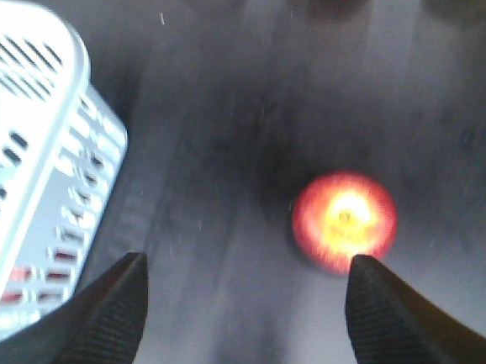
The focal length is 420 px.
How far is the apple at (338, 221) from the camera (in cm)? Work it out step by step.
Real size ≈ 8.1 cm
Edges: (296, 241), (391, 197)
Size in the image = √((391 - 296)² + (241 - 197)²) = 105 px
Depth = focal length · real size / size in the image = 420 · 8.1 / 105 = 32.4 cm
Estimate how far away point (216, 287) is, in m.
0.375
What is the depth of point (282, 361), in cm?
35.1
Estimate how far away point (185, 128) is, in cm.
42.6
